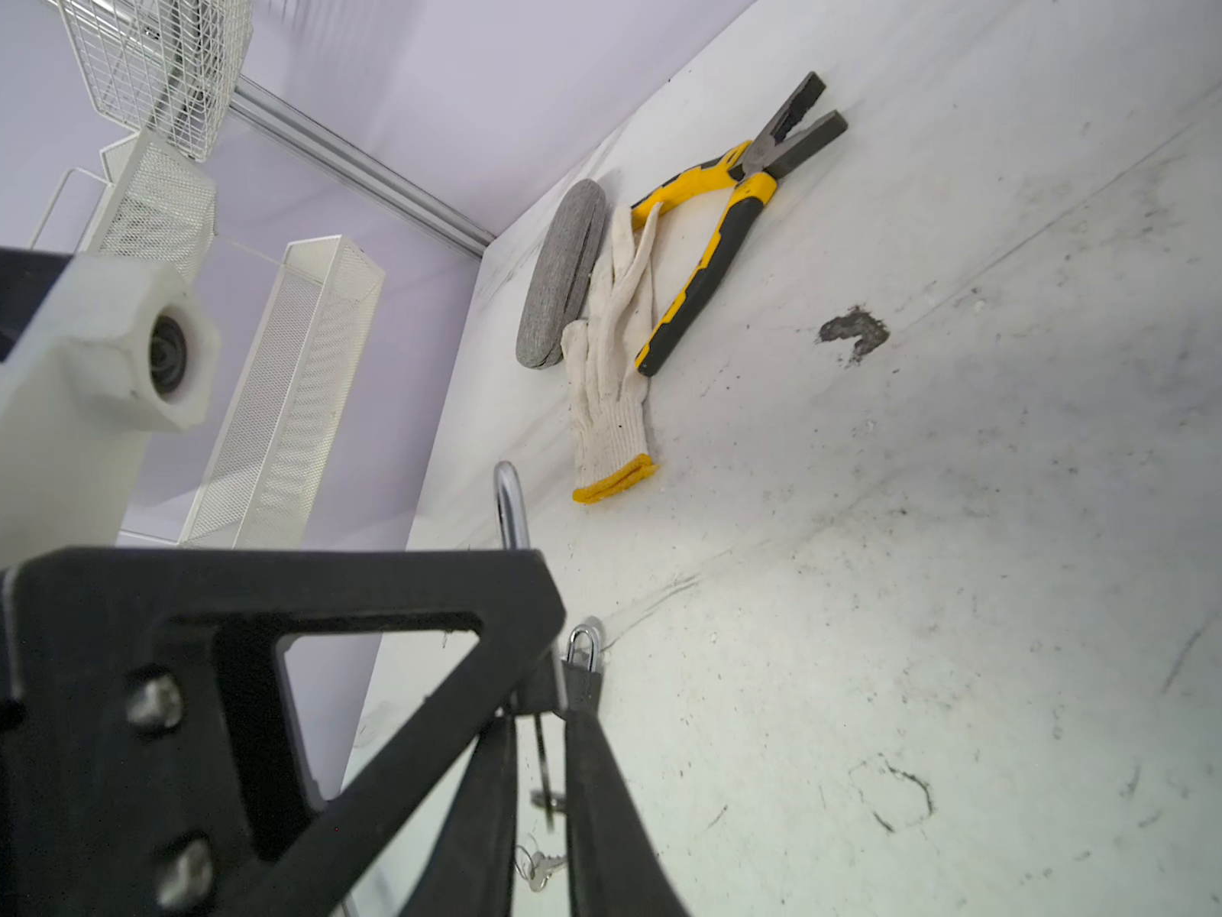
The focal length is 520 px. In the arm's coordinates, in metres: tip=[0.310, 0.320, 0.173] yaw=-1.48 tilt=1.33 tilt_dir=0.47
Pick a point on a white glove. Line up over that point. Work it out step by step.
White glove: at (606, 338)
Spot straight below the gripper: (528, 737)
Gap right in the image ≈ -0.083 m, after correcting for the viewing angle (in raw pixels, the point is right of the landing spot)
Gap up in the image ≈ 0.255 m
Image right, in the arm's axes = (cos(yaw), sin(yaw)) = (cos(-1.48), sin(-1.48)) = (0.091, -0.996)
Image up, in the arm's axes = (-sin(yaw), cos(yaw)) = (0.996, 0.091)
Move = gap right · image right + gap up · image up = -0.083 · (0.091, -0.996) + 0.255 · (0.996, 0.091) = (0.246, 0.106) m
New position = tip + move = (0.310, 0.320) + (0.246, 0.106) = (0.556, 0.426) m
Distance to move = √(0.246² + 0.106²) = 0.268 m
Lined up already (within 0.02 m)? 0.268 ≥ 0.02, so no
